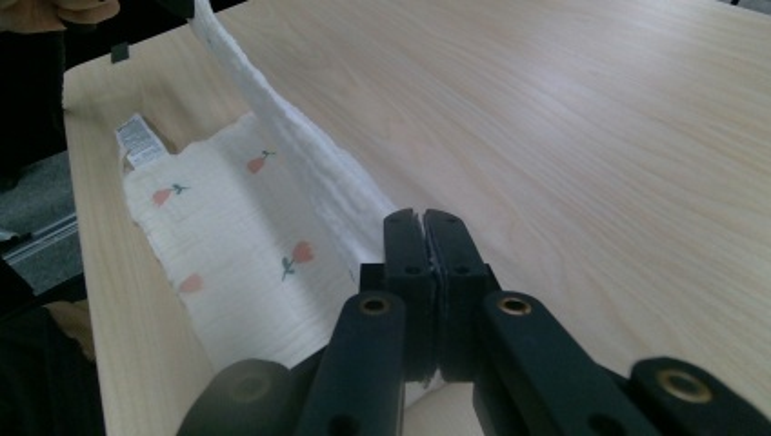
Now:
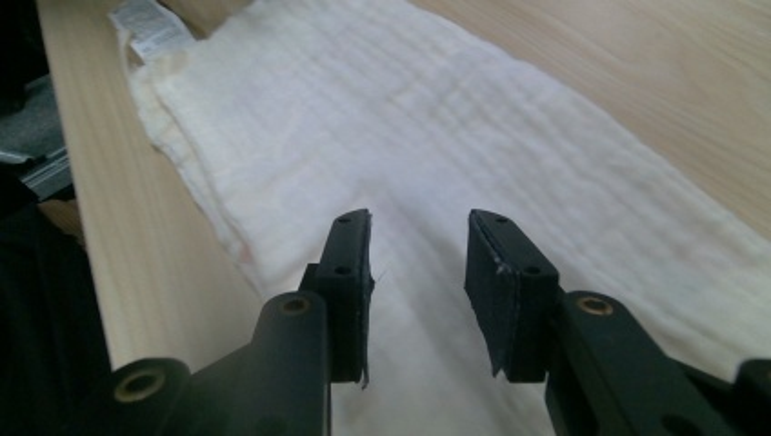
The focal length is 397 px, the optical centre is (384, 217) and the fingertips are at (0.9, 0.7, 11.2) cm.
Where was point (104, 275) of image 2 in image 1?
[105, 370]
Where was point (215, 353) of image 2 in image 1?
out of view
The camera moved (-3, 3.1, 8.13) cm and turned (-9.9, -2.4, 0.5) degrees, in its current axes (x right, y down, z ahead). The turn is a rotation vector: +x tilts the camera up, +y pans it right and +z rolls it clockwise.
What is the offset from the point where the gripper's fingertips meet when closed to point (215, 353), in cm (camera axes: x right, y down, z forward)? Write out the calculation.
Match in image 1: out of view, so can't triangulate
Depth by eye ≈ 13.2 cm
Right of the camera = (x − centre x) × depth / focal length = (215 − 384) × 13.2 / 397 = -5.6 cm
Down from the camera = (y − centre y) × depth / focal length = (353 − 217) × 13.2 / 397 = 4.5 cm
Offset = (right, down, depth) − fingertips = (-5.6, 4.5, 13.2) − (0.9, 0.7, 11.2) = (-6.5, 3.8, 2.0) cm
If I closed now, would that point be between the fingertips? no
